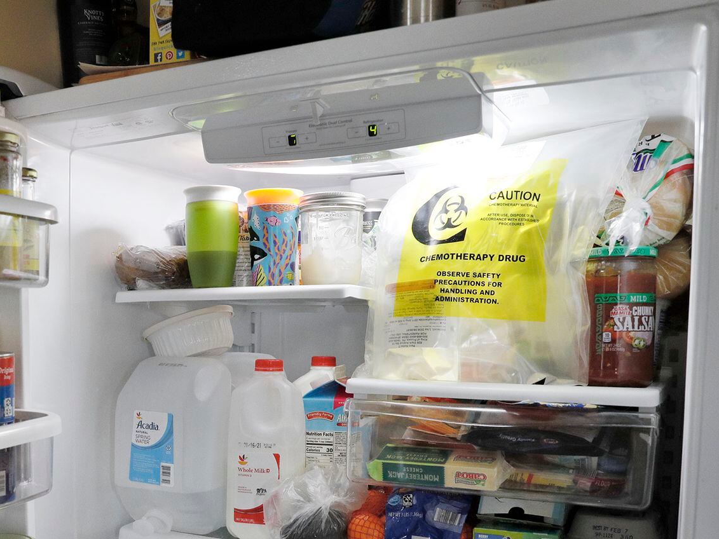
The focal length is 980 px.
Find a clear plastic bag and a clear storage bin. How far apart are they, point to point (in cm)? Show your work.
Clear plastic bag: at (494, 262), depth ≈ 114.9 cm
Clear storage bin: at (506, 450), depth ≈ 113.6 cm
Difference across the image ≈ 21.9 cm
Depth difference = 114.9 - 113.6 = 1.3 cm
Total distance = sqrt(difference across the image^2 + depth difference^2) = sqrt(21.9^2 + 1.3^2) = 21.9 cm
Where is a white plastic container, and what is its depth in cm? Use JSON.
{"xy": [261, 448], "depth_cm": 132.2}
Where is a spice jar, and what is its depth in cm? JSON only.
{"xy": [3, 184], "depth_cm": 112.1}
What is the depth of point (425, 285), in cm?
117.4
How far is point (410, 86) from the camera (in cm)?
108.5
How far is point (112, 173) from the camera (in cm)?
142.0
